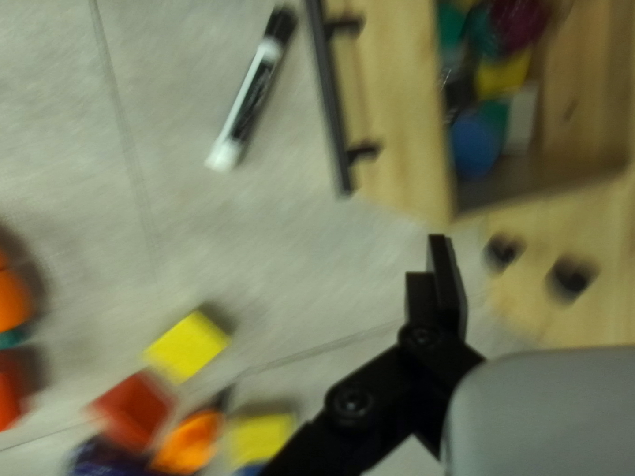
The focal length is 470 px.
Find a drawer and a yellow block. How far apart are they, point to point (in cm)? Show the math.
Drawer: at (375, 35), depth ≈ 26.2 cm
Yellow block: at (195, 341), depth ≈ 33.6 cm
Gap in the image plane ≈ 22.6 cm
Depth gap = 33.6 − 26.2 = 7.4 cm
Total distance = √(gap in the image plane² + depth gap²) = √(22.6² + 7.4²) = 23.8 cm
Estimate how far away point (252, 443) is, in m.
0.373
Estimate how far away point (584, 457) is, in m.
0.064
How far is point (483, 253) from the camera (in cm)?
47.1
